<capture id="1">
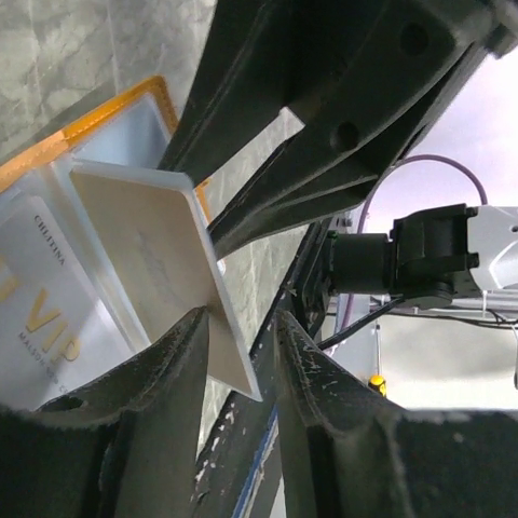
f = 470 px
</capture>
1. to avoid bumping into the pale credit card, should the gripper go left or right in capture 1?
Right.
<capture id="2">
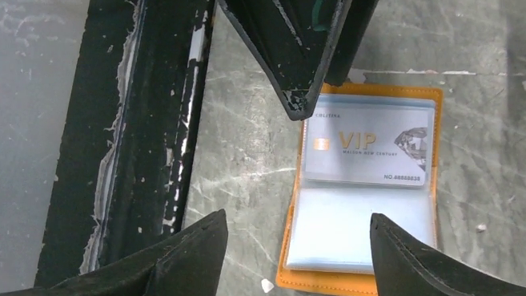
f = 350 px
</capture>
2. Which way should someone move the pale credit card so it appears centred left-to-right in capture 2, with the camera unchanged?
Left.
